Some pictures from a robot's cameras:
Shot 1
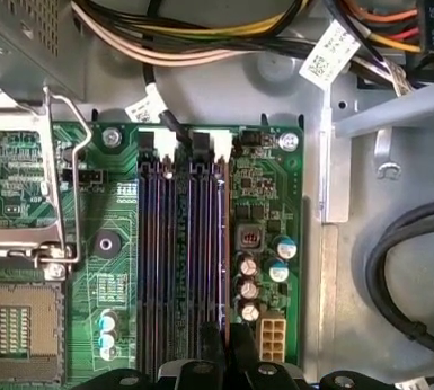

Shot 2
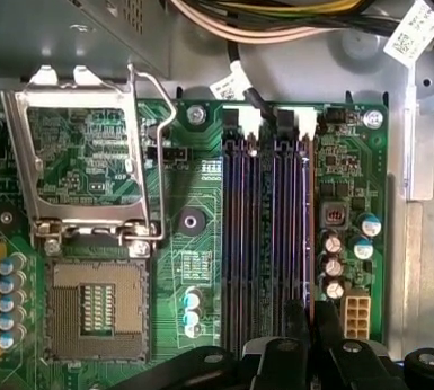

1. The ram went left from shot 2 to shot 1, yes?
Yes
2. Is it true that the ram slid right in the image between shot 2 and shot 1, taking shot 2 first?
No
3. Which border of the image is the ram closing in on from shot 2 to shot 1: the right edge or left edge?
Left edge
